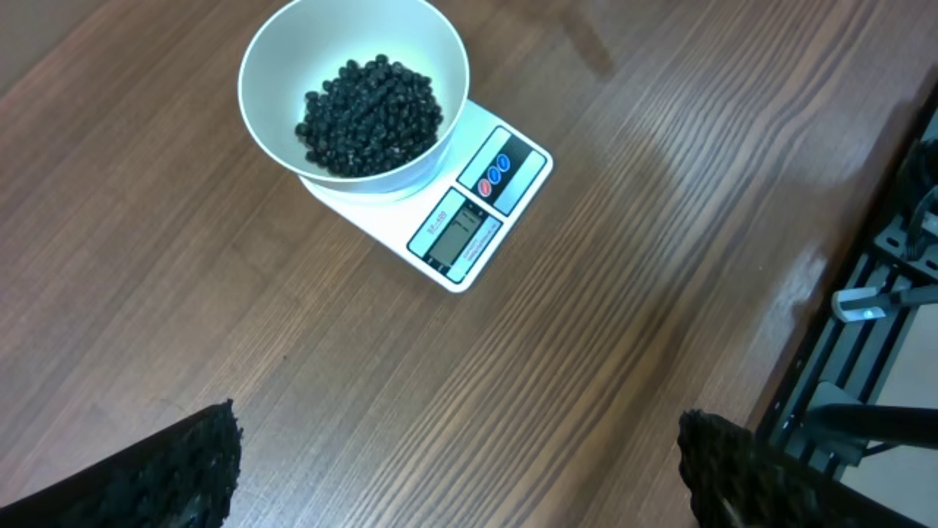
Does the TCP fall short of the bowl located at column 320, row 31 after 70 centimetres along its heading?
No.

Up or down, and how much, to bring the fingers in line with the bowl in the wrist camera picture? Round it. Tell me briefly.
Nudge it 7 centimetres up.

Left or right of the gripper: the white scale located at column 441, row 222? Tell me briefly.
Left, judging by the image.

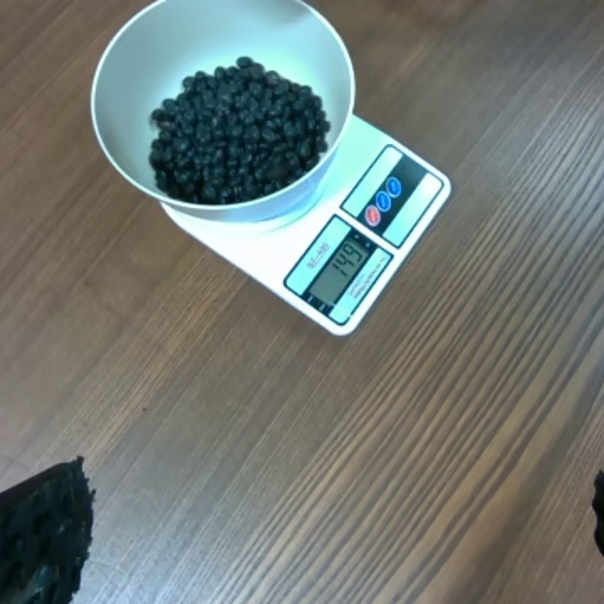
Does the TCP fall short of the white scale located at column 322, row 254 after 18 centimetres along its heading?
Yes.

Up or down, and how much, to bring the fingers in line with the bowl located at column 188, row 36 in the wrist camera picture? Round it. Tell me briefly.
Nudge it 7 centimetres up.

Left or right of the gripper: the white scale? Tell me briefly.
Left, judging by the image.

